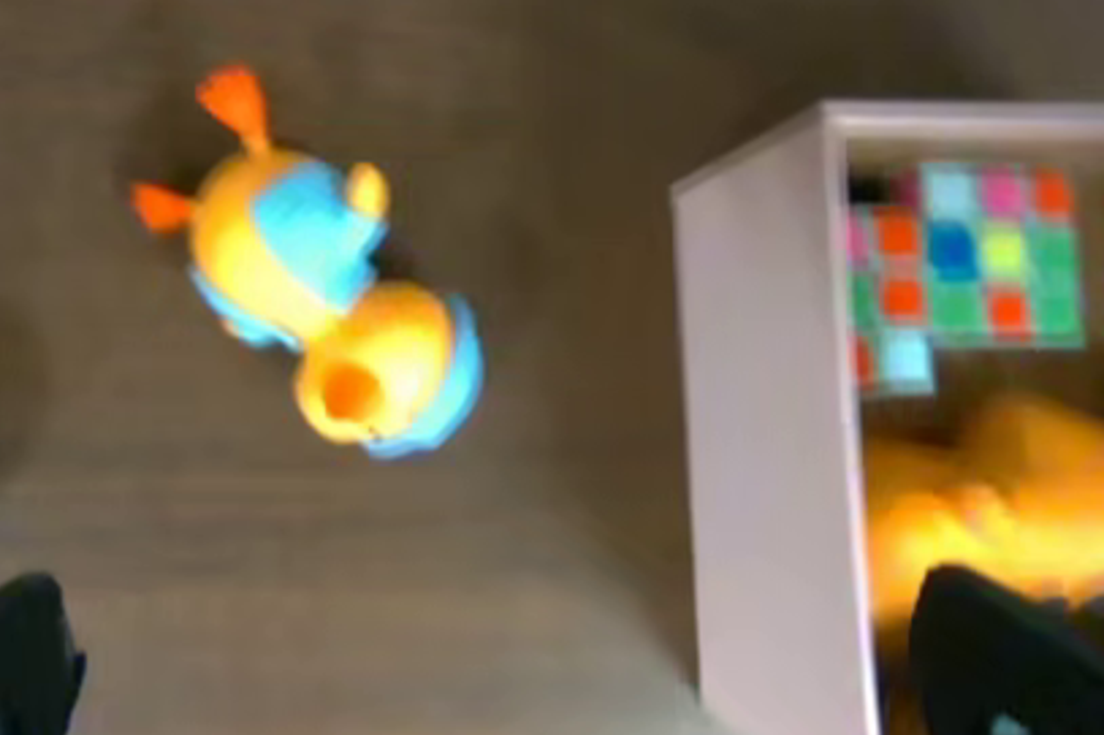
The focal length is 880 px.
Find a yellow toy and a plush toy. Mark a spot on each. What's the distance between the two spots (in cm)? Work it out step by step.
Yellow toy: at (1026, 505), depth ~ 26.8 cm
Plush toy: at (278, 221), depth ~ 24.7 cm
Offset across the image ~ 23.9 cm
Depth offset = 26.8 - 24.7 = 2.1 cm
Straight-line distance = sqrt(offset across the image**2 + depth offset**2) = sqrt(23.9**2 + 2.1**2) = 24.0 cm
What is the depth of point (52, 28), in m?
0.29
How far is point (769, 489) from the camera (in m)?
0.26
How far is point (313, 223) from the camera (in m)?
0.25
